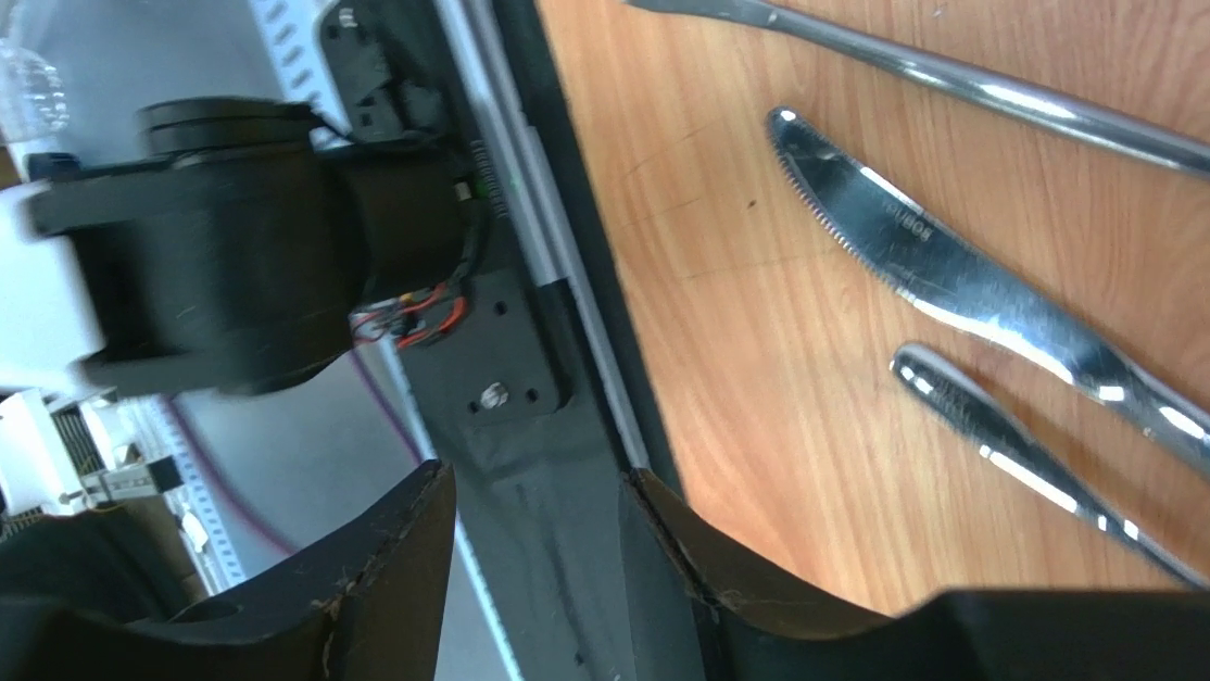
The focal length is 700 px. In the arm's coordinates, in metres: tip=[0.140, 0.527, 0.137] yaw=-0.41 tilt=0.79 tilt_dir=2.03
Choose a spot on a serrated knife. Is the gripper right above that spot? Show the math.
Serrated knife: at (973, 286)
Going straight down, the gripper lands at: (761, 322)
Gap right in the image: about 0.060 m
Gap up in the image: about 0.023 m
Image right, in the arm's axes = (cos(yaw), sin(yaw)) = (cos(-0.41), sin(-0.41)) = (0.917, -0.399)
Image up, in the arm's axes = (-sin(yaw), cos(yaw)) = (0.399, 0.917)
Move = gap right * image right + gap up * image up = 0.060 * (0.917, -0.399) + 0.023 * (0.399, 0.917) = (0.064, -0.003) m
Goal = tip + move = (0.140, 0.527) + (0.064, -0.003) = (0.204, 0.524) m
Length of the move = sqrt(0.064^2 + (-0.003)^2) = 0.064 m
Lined up (within 0.02 m)? 0.064 >= 0.02, so no
